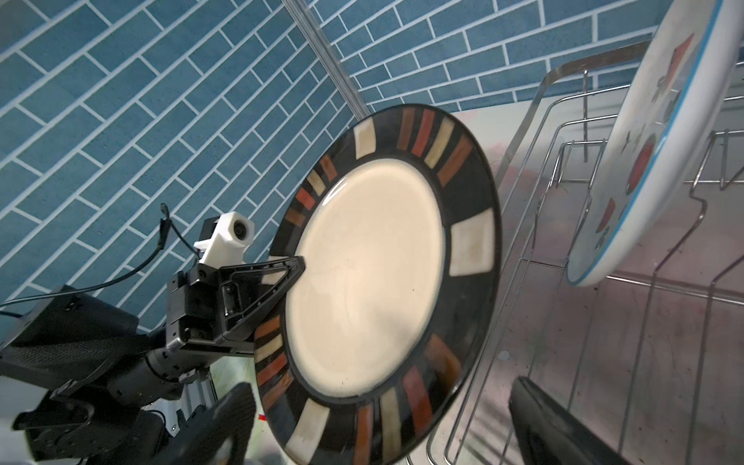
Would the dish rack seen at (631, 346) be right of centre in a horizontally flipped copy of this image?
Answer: No.
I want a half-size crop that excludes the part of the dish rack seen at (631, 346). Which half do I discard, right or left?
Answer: Right.
